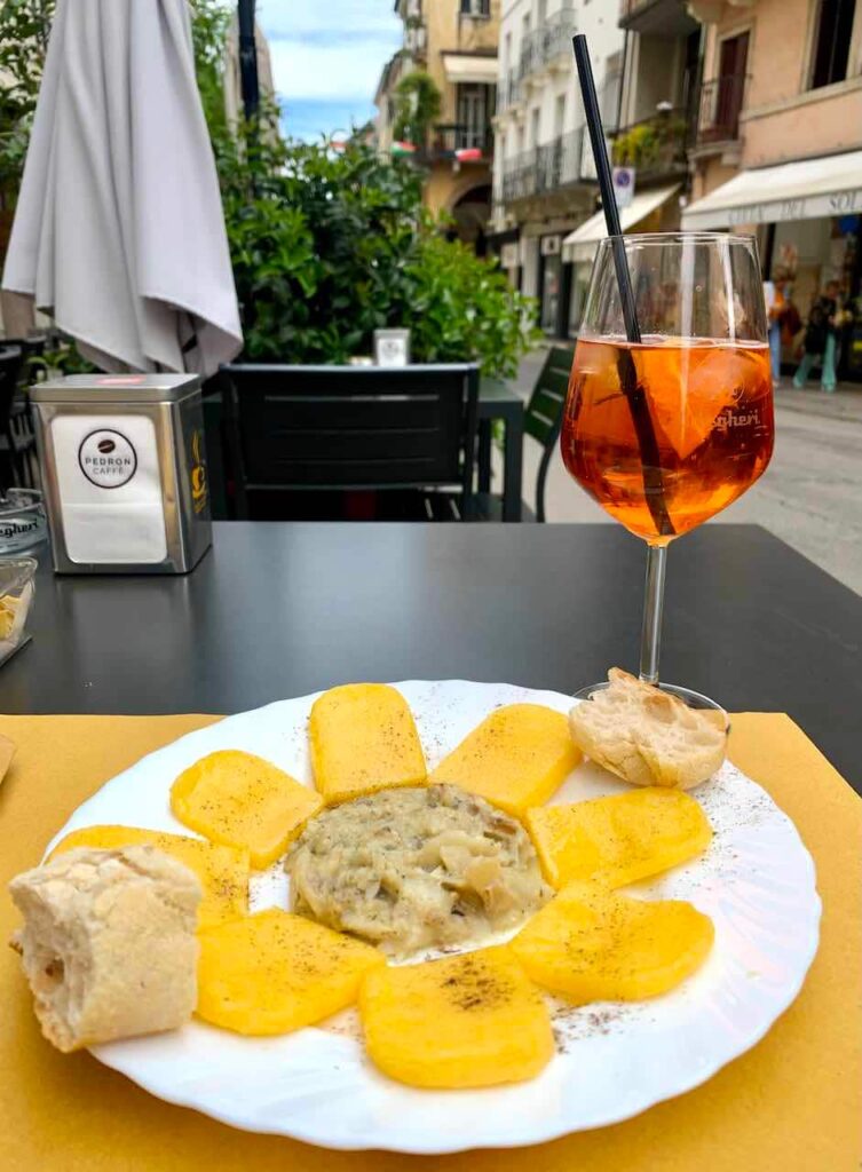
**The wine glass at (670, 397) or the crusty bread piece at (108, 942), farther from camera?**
wine glass

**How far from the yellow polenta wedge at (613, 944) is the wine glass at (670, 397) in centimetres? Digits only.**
25.0

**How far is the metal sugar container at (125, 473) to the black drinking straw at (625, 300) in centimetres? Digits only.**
35.2

